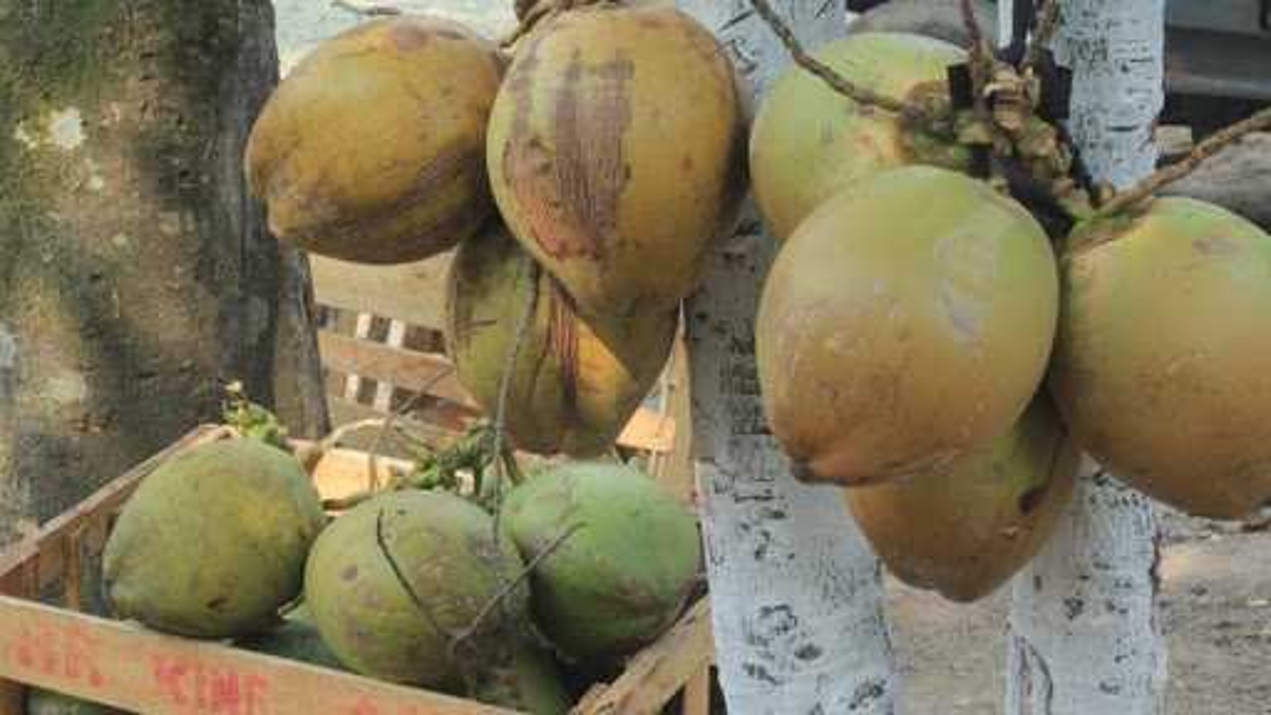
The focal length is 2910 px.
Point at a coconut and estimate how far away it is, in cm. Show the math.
Location: (904, 326)
Edges: (795, 463), (1006, 197)
Size in the image = sqrt((1006 - 795)^2 + (463 - 197)^2) = 340 px
Actual size ≈ 20.0 cm
Distance = focal length * actual size / size in the image = 2910 * 20.0 / 340 = 171.2 cm
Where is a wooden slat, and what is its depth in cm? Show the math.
Location: (390, 366)
Edges: (318, 343), (475, 403)
Size in the image = sqrt((475 - 318)^2 + (403 - 343)^2) = 168 px
Actual size ≈ 23.6 cm
Distance = focal length * actual size / size in the image = 2910 * 23.6 / 168 = 408.8 cm
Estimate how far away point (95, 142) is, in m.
2.961
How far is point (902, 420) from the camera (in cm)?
171.2
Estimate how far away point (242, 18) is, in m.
3.060
